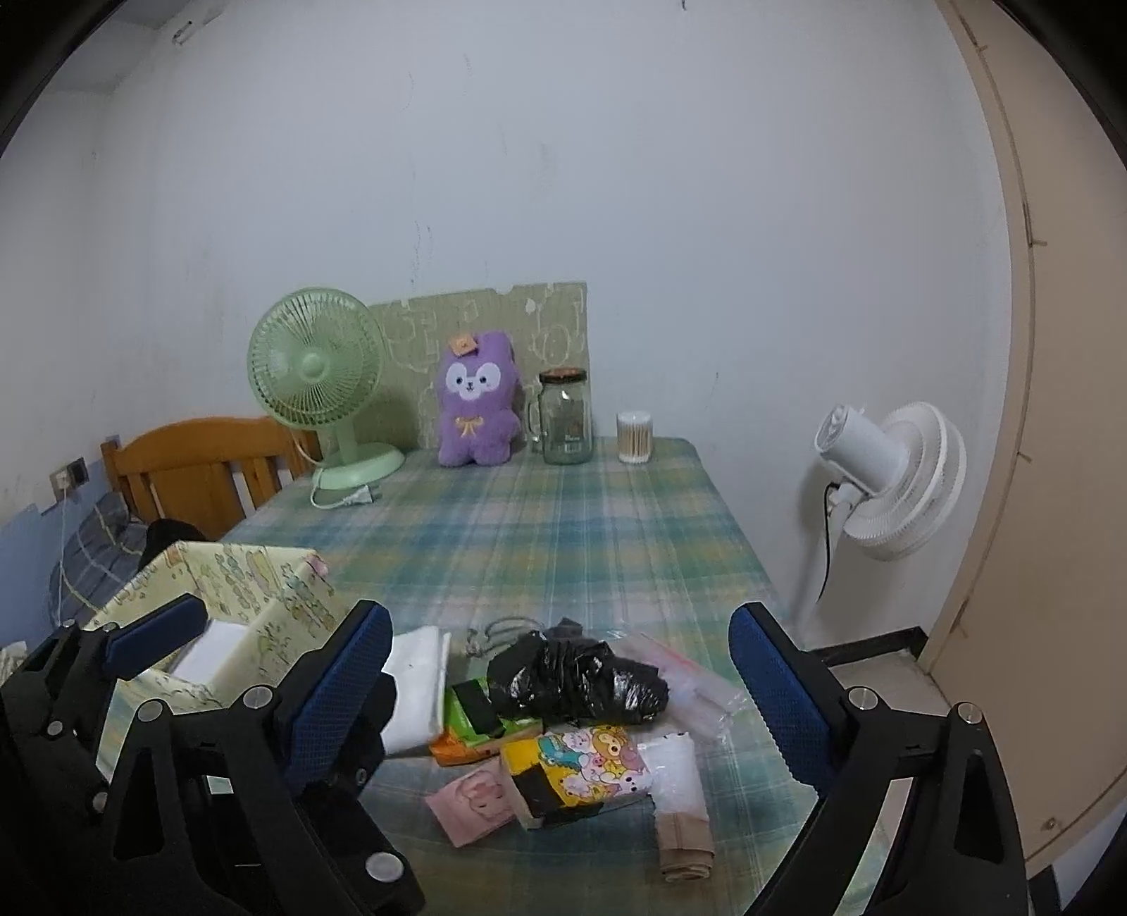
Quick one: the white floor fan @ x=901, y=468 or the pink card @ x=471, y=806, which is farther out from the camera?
That would be the white floor fan.
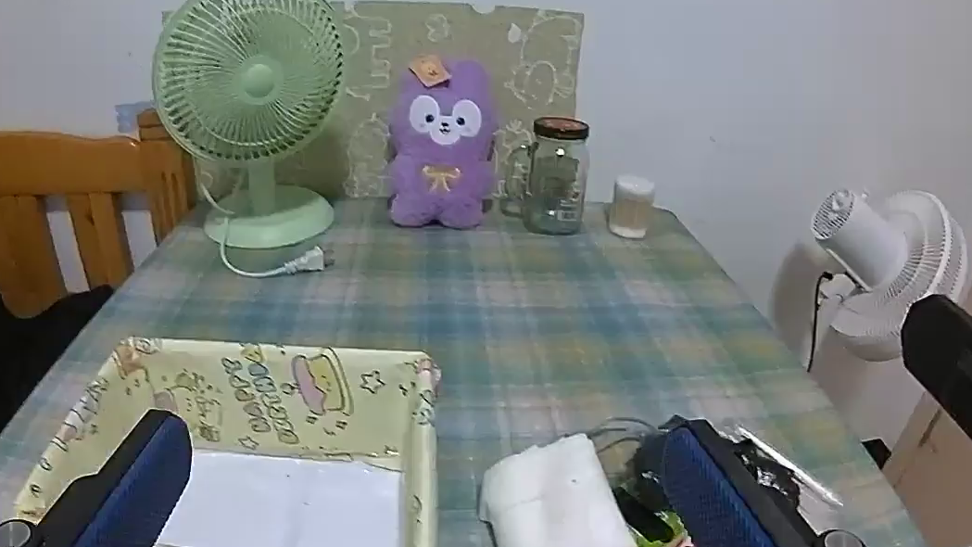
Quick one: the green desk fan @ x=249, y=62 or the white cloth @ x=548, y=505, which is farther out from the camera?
That would be the green desk fan.
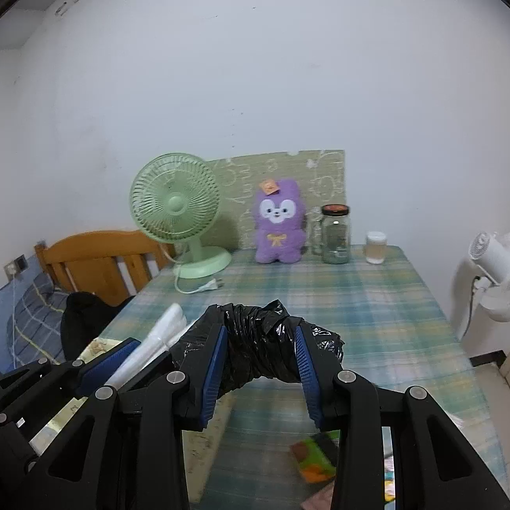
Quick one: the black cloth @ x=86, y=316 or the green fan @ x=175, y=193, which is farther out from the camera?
That would be the black cloth.
